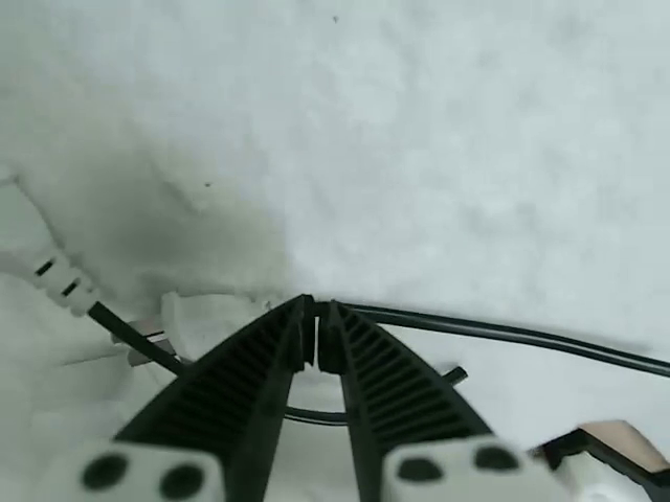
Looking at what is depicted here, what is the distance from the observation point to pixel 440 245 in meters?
0.135

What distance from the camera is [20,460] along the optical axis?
0.620ft

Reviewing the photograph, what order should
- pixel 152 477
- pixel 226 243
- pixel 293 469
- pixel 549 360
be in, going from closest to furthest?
pixel 152 477 < pixel 226 243 < pixel 549 360 < pixel 293 469

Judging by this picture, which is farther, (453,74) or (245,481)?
(453,74)

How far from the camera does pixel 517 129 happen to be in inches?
4.53

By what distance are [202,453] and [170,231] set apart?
7.0 cm

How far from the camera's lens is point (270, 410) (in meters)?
0.101

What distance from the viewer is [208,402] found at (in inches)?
3.61

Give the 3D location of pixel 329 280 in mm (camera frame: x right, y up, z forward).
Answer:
(0, -11, 142)

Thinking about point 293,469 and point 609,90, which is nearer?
point 609,90

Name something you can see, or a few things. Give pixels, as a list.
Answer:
- black cable (503, 332)
- white two-prong plug (53, 280)

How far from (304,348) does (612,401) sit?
13.2cm

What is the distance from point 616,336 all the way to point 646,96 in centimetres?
8.6

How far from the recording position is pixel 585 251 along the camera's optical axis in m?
0.137

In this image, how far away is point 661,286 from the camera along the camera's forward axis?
14.6 centimetres

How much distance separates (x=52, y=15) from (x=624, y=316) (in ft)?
0.582

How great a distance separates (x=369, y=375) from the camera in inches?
3.99

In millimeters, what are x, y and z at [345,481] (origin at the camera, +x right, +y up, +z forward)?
(8, -107, 215)
